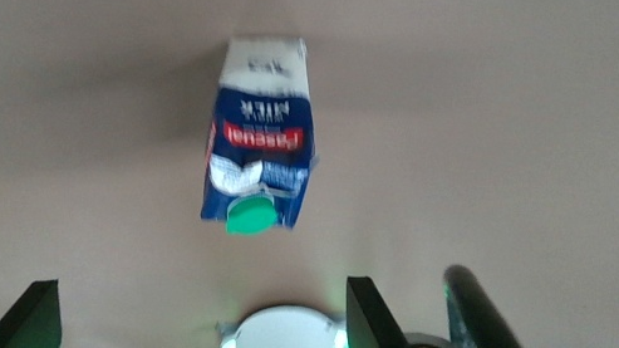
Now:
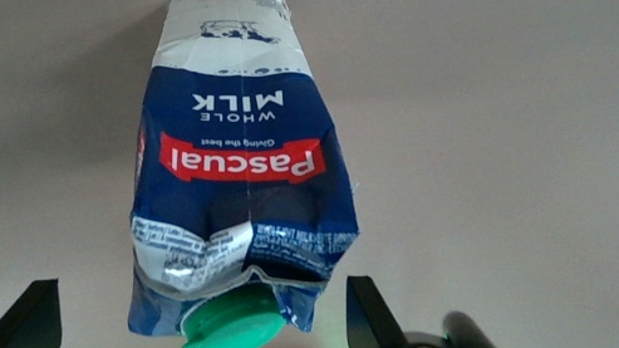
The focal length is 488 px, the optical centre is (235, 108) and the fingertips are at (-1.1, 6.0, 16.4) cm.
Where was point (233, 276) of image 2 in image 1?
[252, 186]
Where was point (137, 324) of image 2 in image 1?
[206, 212]
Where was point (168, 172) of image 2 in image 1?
[227, 140]
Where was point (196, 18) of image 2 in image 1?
[246, 53]
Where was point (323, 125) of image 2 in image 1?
[307, 123]
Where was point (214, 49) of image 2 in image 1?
[255, 75]
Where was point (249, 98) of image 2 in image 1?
[270, 105]
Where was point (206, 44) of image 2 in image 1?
[251, 72]
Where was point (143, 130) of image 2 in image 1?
[217, 119]
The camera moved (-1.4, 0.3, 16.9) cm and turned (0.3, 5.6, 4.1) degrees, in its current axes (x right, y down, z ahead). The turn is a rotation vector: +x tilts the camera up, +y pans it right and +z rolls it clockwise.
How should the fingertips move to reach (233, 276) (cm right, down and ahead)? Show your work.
Match in image 1: (252, 186)
Lens distortion: small
Without the rotation = (252, 186) rotated by (-0.3, -5.6, -4.1) degrees = (210, 189)
Shift in y = 189 - 276 = -87 px
Pixels from centre = 189 - 108 = 81 px
Depth = (focal length * move down - pixels from centre * move ahead) / shift = (488 * 0.3 - 81 * 16.9) / (-87) = (146.4 - 1368.9) / (-87) = -1222.5 / (-87) = 14.1 cm
Right of the camera = (x - centre x) * depth / focal length = (233 - 235) * 14.1 / 488 = -0.1 cm
Down from the camera = (y - centre y) * depth / focal length = (276 - 108) * 14.1 / 488 = 4.9 cm
From the fingertips = (right, down, depth) - fingertips = (-0.1, 4.9, 14.1) - (-1.1, 6.0, 16.4) = (1.0, -1.1, -2.3) cm
Is that point where the fingertips would close? maybe
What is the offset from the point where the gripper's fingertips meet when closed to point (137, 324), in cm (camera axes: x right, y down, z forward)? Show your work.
Match in image 1: (206, 212)
Lens distortion: small
Without the rotation = (206, 212) rotated by (-0.3, -5.6, -4.1) degrees = (165, 219)
Shift in y = 219 - 324 = -105 px
Pixels from centre = 219 - 108 = 111 px
Depth = (focal length * move down - pixels from centre * move ahead) / shift = (488 * 0.3 - 111 * 16.9) / (-105) = (146.4 - 1875.9) / (-105) = -1729.5 / (-105) = 16.5 cm
Right of the camera = (x - centre x) * depth / focal length = (137 - 235) * 16.5 / 488 = -3.3 cm
Down from the camera = (y - centre y) * depth / focal length = (324 - 108) * 16.5 / 488 = 7.3 cm
From the fingertips = (right, down, depth) - fingertips = (-3.3, 7.3, 16.5) - (-1.1, 6.0, 16.4) = (-2.2, 1.3, 0.1) cm
Is that point where the fingertips would close? maybe
